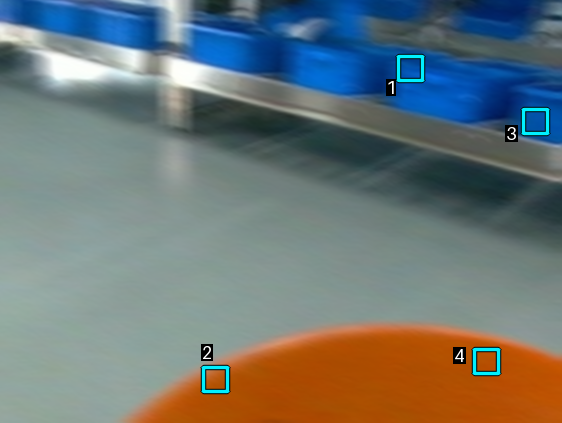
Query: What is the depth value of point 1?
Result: roughly 268.4cm
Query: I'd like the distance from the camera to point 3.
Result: roughly 246.2cm
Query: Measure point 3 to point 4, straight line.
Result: roughly 250.0cm
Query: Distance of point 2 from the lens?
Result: roughly 9.5cm
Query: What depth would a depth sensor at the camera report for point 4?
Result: roughly 9.9cm
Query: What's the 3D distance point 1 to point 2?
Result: roughly 267.5cm
